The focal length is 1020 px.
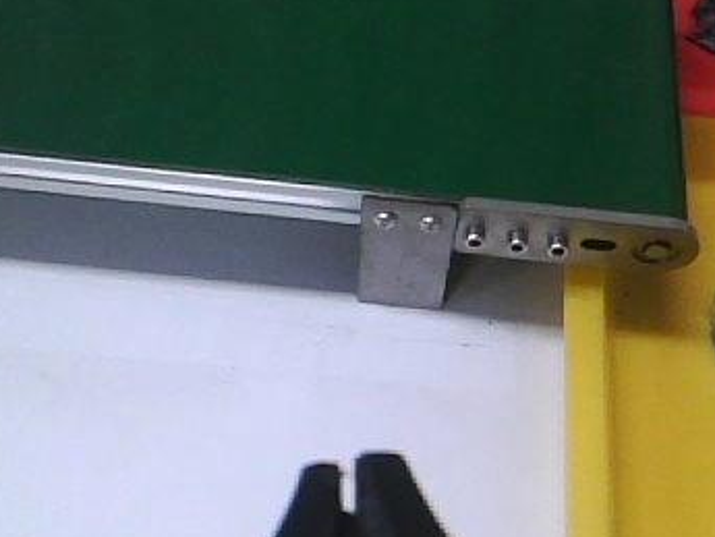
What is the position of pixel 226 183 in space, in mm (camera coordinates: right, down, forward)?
(-45, -29, 350)

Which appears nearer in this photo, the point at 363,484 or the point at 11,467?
the point at 363,484

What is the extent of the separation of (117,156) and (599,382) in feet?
0.604

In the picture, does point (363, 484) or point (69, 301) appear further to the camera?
point (69, 301)

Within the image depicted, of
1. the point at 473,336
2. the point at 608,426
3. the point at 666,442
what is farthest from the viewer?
the point at 473,336

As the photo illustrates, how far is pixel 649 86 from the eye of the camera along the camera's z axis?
0.373 metres

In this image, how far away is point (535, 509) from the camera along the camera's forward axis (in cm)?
36.1

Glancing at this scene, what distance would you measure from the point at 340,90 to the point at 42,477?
6.88 inches

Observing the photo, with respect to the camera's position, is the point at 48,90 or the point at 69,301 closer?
the point at 48,90

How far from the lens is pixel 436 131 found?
36.1 cm

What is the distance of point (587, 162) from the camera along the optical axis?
1.164 ft

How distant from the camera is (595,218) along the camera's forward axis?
0.342 meters

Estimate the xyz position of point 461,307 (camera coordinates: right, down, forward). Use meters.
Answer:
(0.041, 0.016, 0.404)

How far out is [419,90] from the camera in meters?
0.370

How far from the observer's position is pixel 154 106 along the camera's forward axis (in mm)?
363

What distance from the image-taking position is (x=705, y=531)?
1.168 feet

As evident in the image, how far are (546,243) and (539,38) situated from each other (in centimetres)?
8.5

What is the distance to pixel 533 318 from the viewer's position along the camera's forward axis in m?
0.402

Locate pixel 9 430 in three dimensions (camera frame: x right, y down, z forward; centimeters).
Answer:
(-12.7, 5.9, 37.2)

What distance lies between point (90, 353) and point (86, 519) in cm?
6.5

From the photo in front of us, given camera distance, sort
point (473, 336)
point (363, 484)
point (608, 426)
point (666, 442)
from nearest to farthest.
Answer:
1. point (363, 484)
2. point (608, 426)
3. point (666, 442)
4. point (473, 336)

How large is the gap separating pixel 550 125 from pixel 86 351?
0.193m

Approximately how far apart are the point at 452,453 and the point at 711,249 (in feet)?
0.459
